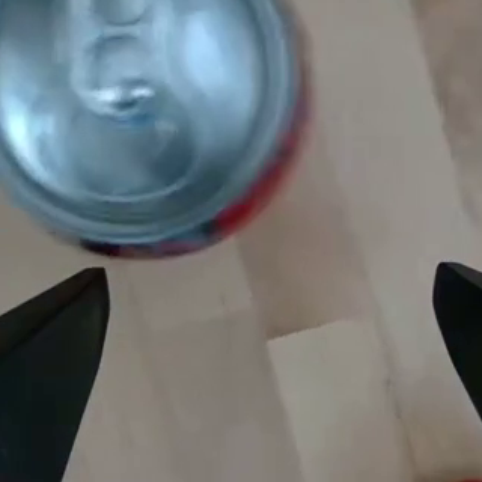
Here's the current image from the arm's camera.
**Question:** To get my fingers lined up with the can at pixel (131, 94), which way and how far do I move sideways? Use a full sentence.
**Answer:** The lateral offset of the can at pixel (131, 94) from the gripper fingertips is 26 millimetres to the left.

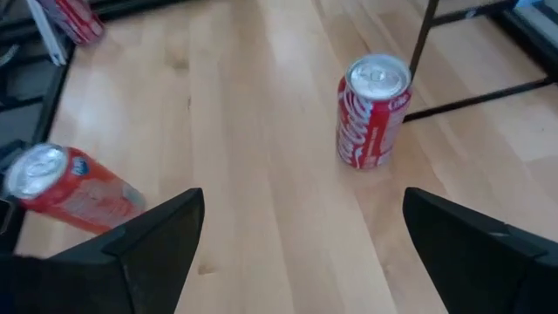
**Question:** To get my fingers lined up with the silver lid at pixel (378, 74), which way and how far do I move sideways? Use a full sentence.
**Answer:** The lateral offset of the silver lid at pixel (378, 74) from the gripper fingertips is 75 millimetres to the right.

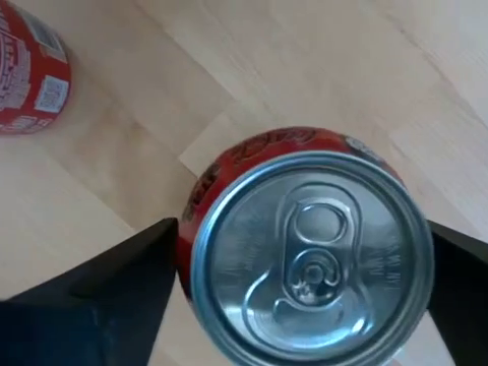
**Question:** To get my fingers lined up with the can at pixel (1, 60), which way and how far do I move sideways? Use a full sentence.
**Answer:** The lateral offset of the can at pixel (1, 60) from the gripper fingertips is 107 millimetres to the left.

